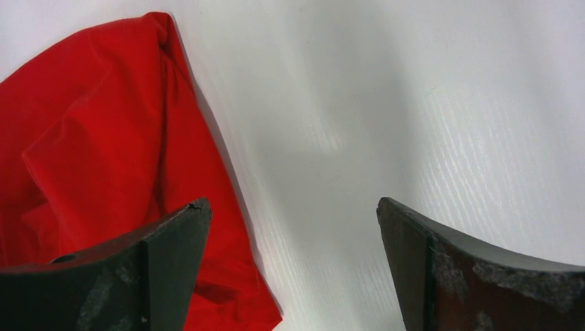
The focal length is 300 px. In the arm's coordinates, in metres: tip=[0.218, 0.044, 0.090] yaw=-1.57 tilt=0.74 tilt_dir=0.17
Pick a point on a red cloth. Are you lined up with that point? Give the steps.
Red cloth: pixel (110, 158)
Going straight down, the gripper lands at: (315, 176)
Error right in the image ≈ -0.159 m
Error up in the image ≈ 0.017 m
Image right, in the arm's axes = (cos(yaw), sin(yaw)) = (cos(-1.57), sin(-1.57)) = (0.001, -1.000)
Image up, in the arm's axes = (-sin(yaw), cos(yaw)) = (1.000, 0.001)
Move = error right × image right + error up × image up = -0.159 × (0.001, -1.000) + 0.017 × (1.000, 0.001) = (0.017, 0.159) m
New position = tip + move = (0.218, 0.044) + (0.017, 0.159) = (0.235, 0.203) m
Length of the move = √(0.017² + 0.159²) = 0.160 m
Lined up (within 0.02 m)? 0.160 ≥ 0.02, so no
